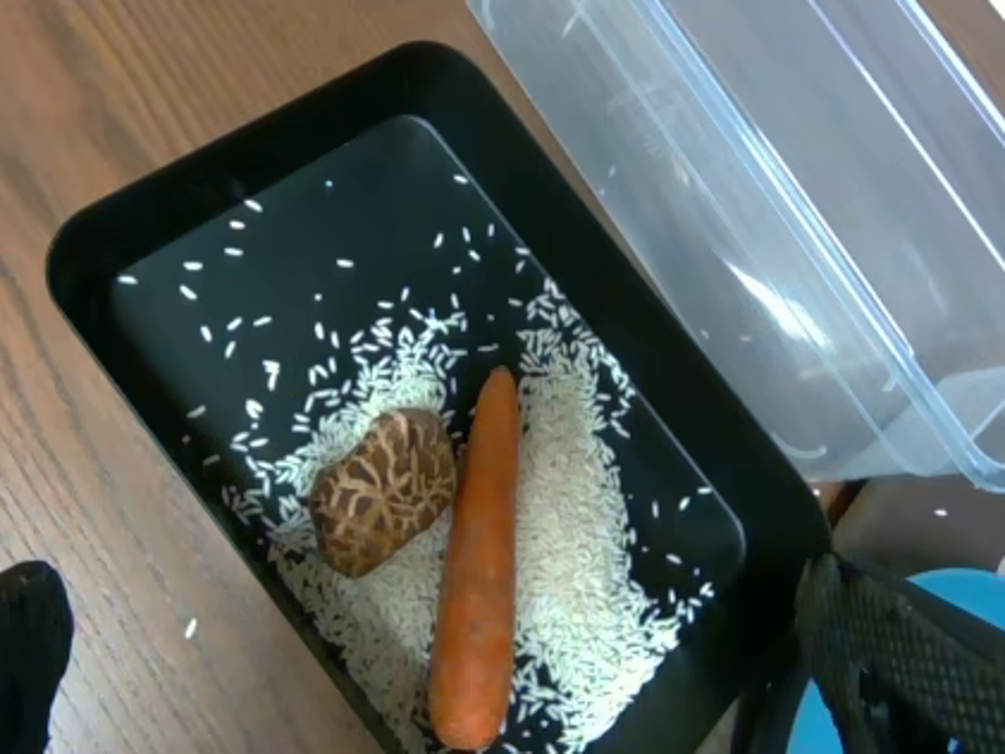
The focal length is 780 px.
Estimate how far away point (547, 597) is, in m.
0.301
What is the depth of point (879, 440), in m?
0.302
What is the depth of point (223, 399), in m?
0.288
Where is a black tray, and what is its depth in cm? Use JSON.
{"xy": [402, 125], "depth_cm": 34.6}
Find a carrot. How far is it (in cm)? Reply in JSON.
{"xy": [476, 602], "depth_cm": 26.9}
